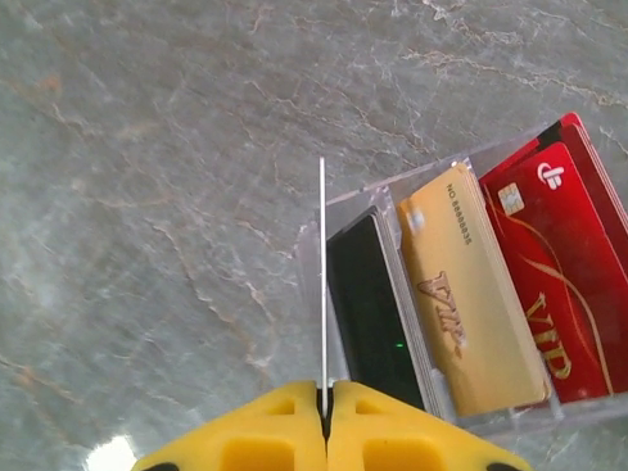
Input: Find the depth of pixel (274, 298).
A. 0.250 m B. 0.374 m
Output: A. 0.250 m
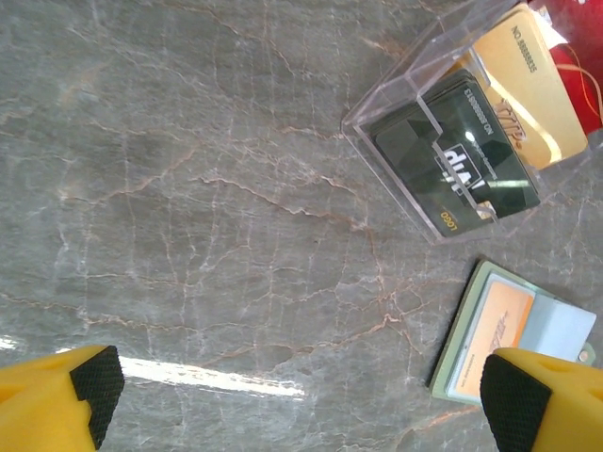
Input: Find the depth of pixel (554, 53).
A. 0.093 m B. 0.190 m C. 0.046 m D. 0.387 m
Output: B. 0.190 m
